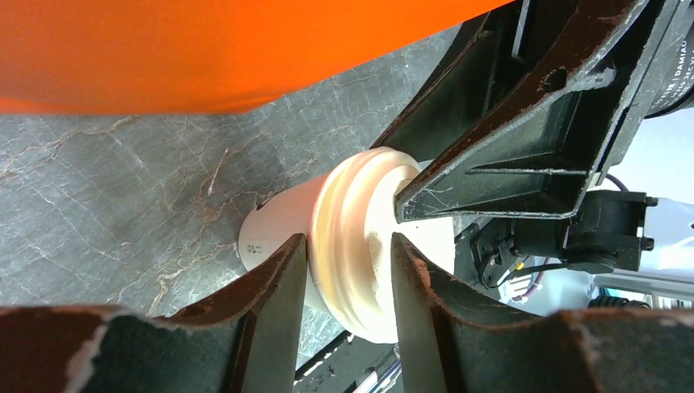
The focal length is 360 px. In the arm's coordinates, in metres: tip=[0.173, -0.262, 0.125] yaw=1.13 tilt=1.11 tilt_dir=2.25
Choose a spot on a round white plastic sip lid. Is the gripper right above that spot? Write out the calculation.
Round white plastic sip lid: pixel (355, 224)
Where the gripper would land: (348, 241)
Offset right in the image ~ 0.001 m
Offset up in the image ~ 0.007 m
Image right, in the arm's axes = (cos(yaw), sin(yaw)) = (cos(1.13), sin(1.13)) = (0.427, 0.904)
Image up, in the arm's axes = (-sin(yaw), cos(yaw)) = (-0.904, 0.427)
Move = offset right * image right + offset up * image up = 0.001 * (0.427, 0.904) + 0.007 * (-0.904, 0.427) = (-0.006, 0.004) m
Target = tip + move = (0.173, -0.262) + (-0.006, 0.004) = (0.167, -0.258) m
Length of the move = sqrt((-0.006)**2 + 0.004**2) = 0.007 m
Lined up (within 0.02 m)? 0.007 < 0.02, so yes
